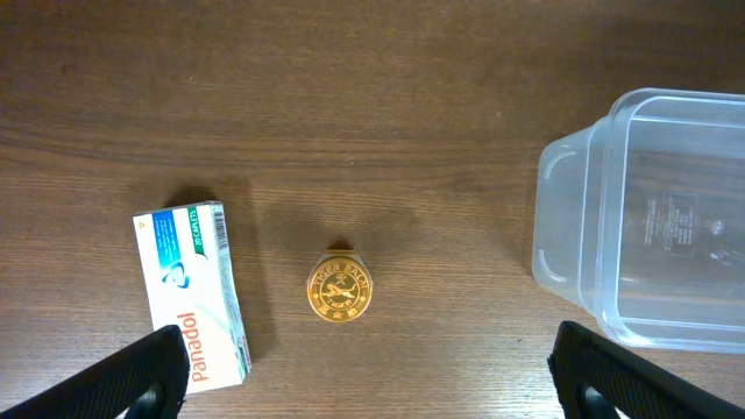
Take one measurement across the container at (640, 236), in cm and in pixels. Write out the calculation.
Actual size ≈ 13.0 cm
Opposite edges: (638, 91), (638, 346)
Size in pixels = 346 - 91 = 255 px
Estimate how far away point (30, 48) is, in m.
0.26
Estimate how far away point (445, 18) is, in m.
0.28
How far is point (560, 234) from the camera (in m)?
0.27
